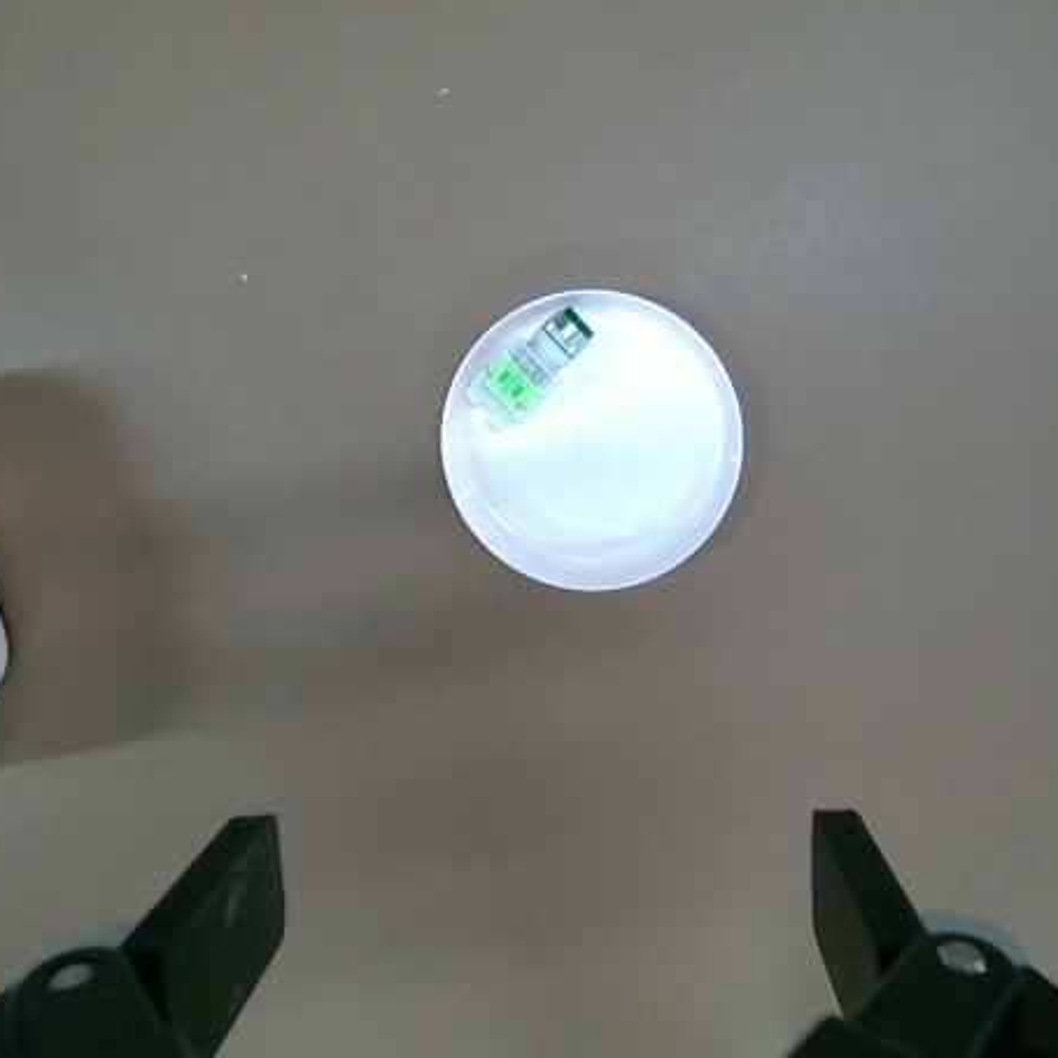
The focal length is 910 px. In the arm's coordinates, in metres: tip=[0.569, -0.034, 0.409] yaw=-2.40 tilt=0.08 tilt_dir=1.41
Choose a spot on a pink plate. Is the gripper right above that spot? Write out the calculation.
Pink plate: at (625, 485)
Where the gripper would land: (624, 489)
Gap right in the picture ≈ 0.001 m
Gap up in the picture ≈ 0.002 m
Picture right, in the arm's axes = (cos(yaw), sin(yaw)) = (cos(-2.40), sin(-2.40)) = (-0.737, -0.675)
Picture up, in the arm's axes = (-sin(yaw), cos(yaw)) = (0.675, -0.737)
Move = gap right * picture right + gap up * picture up = 0.001 * (-0.737, -0.675) + 0.002 * (0.675, -0.737) = (0.001, -0.002) m
Goal = tip + move = (0.569, -0.034) + (0.001, -0.002) = (0.570, -0.036) m
Length of the move = sqrt(0.001^2 + (-0.002)^2) = 0.002 m
Lined up (within 0.02 m)? 0.002 < 0.02, so yes
